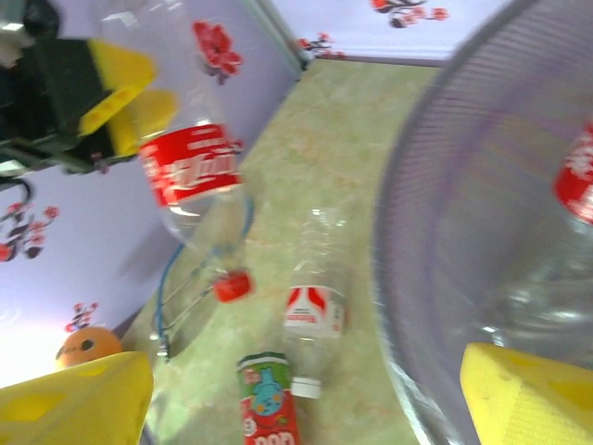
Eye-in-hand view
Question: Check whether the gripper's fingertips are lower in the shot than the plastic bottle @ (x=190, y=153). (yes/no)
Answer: yes

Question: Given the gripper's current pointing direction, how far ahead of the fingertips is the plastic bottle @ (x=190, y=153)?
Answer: approximately 7.7 in

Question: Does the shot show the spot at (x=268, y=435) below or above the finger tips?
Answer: below

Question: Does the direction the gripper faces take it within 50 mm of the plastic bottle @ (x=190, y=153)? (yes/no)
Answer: no

